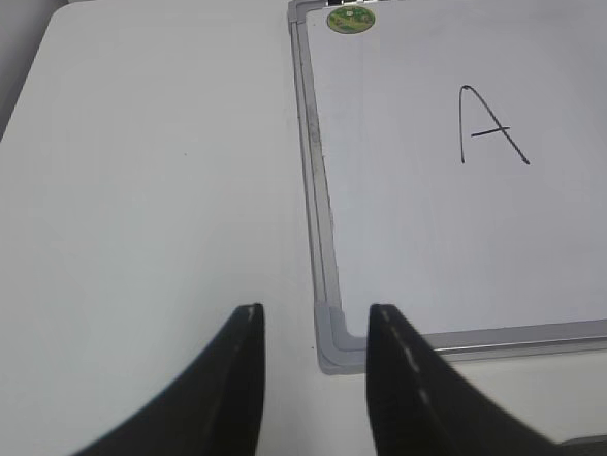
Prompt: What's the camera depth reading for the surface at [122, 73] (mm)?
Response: 544 millimeters.

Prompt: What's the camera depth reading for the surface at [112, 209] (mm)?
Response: 433 millimeters.

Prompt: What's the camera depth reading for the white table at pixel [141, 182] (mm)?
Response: 449 millimeters.

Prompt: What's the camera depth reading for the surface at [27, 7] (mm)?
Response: 634 millimeters.

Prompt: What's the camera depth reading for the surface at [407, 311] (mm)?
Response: 358 millimeters.

